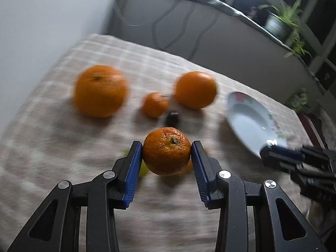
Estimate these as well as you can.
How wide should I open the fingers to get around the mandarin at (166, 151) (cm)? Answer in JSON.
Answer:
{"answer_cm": 3.6}
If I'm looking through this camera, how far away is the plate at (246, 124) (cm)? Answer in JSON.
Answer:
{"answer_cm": 29.5}
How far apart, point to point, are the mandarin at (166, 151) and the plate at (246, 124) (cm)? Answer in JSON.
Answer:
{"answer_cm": 25.3}
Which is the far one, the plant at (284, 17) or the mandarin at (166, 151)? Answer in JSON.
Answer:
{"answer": "plant"}
